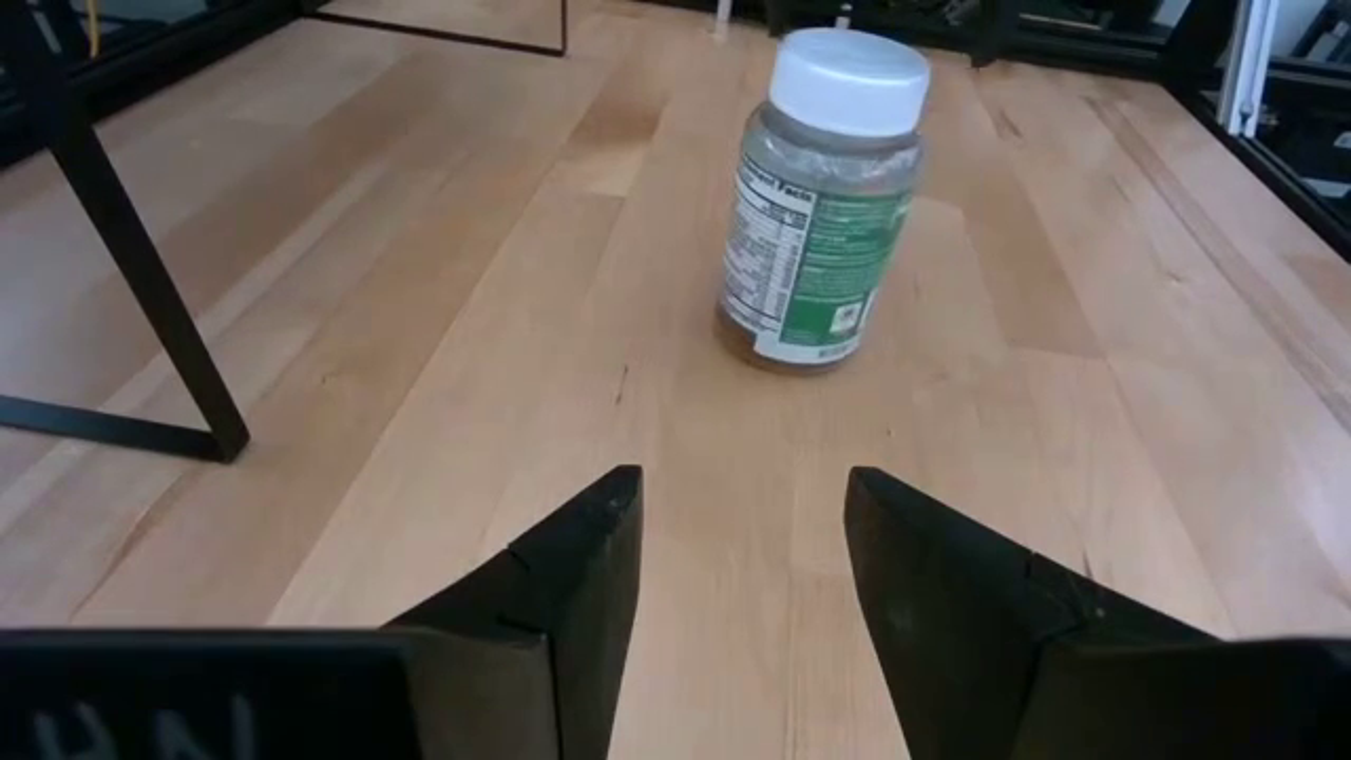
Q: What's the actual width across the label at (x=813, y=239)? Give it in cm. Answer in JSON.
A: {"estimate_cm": 5.8}
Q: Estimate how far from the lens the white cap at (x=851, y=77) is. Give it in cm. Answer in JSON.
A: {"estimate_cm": 20.2}
